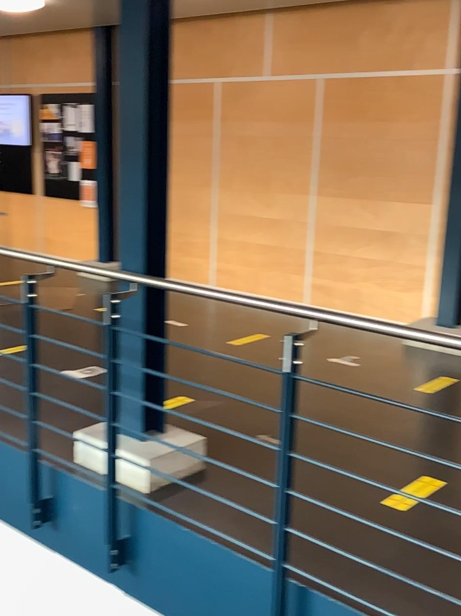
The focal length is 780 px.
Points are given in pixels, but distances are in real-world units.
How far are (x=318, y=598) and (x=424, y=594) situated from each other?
0.36m

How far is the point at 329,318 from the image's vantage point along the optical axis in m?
2.65

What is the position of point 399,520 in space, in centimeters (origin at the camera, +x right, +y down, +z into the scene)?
(67, 85, 311)

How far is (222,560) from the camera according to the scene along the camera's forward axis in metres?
2.98

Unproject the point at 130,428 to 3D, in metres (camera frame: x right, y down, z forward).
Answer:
(-0.44, 0.53, 3.43)

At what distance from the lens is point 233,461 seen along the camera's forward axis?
12.0 ft

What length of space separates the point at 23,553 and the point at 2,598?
394 mm

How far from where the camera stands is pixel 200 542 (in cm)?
305

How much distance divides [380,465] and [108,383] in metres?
1.46

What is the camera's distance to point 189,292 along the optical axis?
3038mm

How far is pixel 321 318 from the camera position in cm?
267

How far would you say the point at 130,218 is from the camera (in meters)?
3.42

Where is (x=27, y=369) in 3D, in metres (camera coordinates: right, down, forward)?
(-0.94, 0.28, 3.58)

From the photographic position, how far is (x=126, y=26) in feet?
11.1

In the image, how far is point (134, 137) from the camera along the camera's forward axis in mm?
3375
